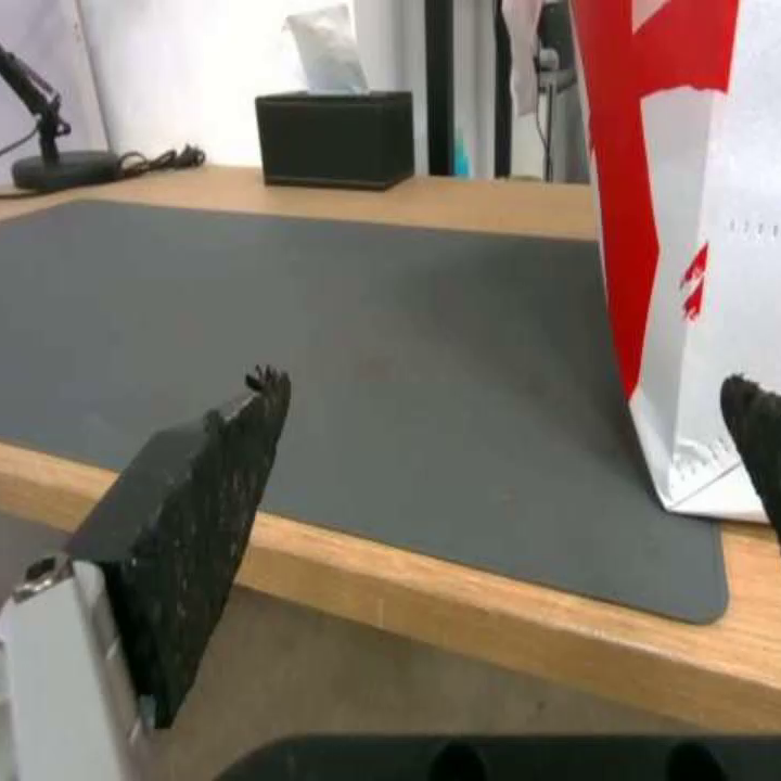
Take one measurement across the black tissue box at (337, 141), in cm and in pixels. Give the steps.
Real size ≈ 22.8 cm
Edge pixels: (260, 141), (412, 141)
Size in pixels = 412 - 260 = 152 px
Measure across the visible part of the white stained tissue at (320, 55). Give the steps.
Real size ≈ 8.6 cm
Edge pixels: (301, 60), (357, 46)
Size in pixels = √((357 - 301)² + (60 - 46)²) = 58 px
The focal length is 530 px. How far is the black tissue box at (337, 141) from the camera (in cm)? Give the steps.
Depth = focal length · real size / size in pixels = 530 · 22.8 / 152 = 79.5 cm
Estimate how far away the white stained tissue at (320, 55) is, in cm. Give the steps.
Depth = focal length · real size / size in pixels = 530 · 8.6 / 58 = 78.6 cm
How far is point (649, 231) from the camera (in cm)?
22.1
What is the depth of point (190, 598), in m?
0.085
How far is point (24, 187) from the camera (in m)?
0.809
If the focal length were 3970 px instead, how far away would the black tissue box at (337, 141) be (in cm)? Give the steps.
Depth = focal length · real size / size in pixels = 3970 · 22.8 / 152 = 595.5 cm
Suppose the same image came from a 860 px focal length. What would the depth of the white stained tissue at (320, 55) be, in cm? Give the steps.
Depth = focal length · real size / size in pixels = 860 · 8.6 / 58 = 127.5 cm
